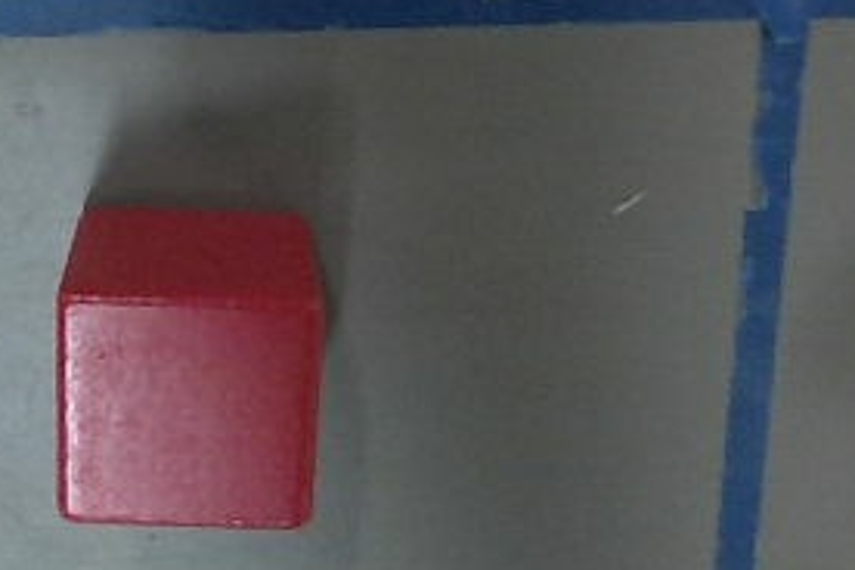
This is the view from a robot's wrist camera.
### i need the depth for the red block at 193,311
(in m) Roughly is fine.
0.26

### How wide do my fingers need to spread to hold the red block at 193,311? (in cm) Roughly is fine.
5

